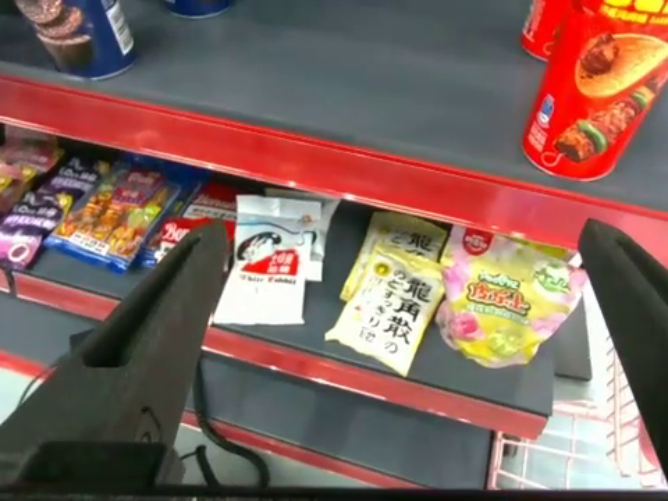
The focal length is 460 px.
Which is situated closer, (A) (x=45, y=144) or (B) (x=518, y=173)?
(B) (x=518, y=173)

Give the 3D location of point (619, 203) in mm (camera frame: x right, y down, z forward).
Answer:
(191, -31, 290)

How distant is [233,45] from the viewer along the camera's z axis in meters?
0.412

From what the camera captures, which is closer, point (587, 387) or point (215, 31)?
point (215, 31)

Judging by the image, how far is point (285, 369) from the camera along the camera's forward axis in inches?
27.59

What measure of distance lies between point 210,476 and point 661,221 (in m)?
1.005

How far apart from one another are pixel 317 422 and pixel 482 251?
63.1 centimetres

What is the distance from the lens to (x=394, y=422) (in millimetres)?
1001

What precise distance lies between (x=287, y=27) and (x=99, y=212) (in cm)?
54.4

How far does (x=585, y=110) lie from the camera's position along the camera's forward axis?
0.843ft

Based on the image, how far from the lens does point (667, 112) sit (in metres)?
0.339

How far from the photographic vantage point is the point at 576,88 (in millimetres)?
252

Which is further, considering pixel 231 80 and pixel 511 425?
pixel 511 425

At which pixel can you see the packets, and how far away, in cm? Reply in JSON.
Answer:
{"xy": [401, 301], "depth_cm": 69.3}

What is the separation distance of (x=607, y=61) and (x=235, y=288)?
1.949ft

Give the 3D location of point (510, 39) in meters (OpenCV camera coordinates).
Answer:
(0.166, -0.199, 0.417)

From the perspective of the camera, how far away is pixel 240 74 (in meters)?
0.382

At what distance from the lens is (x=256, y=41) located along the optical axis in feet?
1.369
